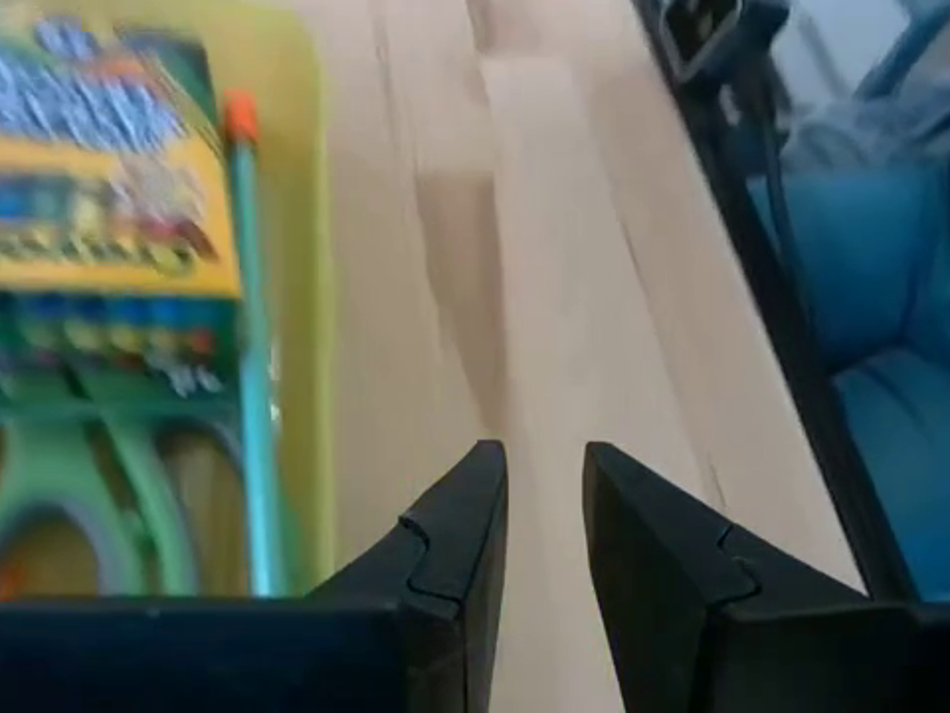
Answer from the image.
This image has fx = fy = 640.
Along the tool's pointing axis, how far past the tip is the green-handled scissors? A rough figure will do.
~4 centimeters
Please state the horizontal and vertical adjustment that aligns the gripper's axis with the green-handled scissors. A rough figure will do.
left: 12 centimeters and down: 3 centimeters
